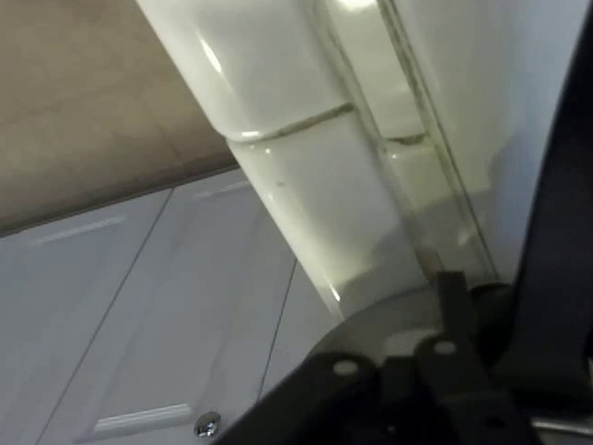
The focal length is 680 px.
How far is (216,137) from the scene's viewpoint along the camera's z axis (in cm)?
136.7

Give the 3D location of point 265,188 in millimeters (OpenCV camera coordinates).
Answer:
(-8, -9, 192)

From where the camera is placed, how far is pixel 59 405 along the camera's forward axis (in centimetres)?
91.1

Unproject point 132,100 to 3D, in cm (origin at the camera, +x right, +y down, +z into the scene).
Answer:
(-29.9, -22.7, 134.5)

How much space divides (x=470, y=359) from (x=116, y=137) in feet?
4.437

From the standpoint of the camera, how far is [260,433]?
103 millimetres

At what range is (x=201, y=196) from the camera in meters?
1.221

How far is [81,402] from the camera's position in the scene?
894mm

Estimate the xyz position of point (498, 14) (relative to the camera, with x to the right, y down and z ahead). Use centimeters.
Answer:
(4.5, -4.7, 14.8)

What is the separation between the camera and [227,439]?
103mm

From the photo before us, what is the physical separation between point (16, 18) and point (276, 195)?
1.237 metres

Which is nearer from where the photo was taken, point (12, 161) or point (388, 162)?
point (388, 162)

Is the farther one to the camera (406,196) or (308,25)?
(406,196)

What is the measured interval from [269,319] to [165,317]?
0.180 m

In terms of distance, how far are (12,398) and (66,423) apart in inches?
5.35

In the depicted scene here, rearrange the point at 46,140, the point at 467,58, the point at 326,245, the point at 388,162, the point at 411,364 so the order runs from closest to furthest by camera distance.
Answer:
the point at 411,364, the point at 467,58, the point at 388,162, the point at 326,245, the point at 46,140

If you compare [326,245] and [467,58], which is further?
[326,245]

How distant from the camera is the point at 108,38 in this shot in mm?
1272

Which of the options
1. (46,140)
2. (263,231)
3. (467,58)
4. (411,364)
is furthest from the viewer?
(46,140)

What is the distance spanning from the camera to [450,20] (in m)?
0.150

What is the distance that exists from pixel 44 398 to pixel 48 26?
0.670 meters

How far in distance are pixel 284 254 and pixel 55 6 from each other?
0.640 meters

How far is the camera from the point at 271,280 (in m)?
0.919
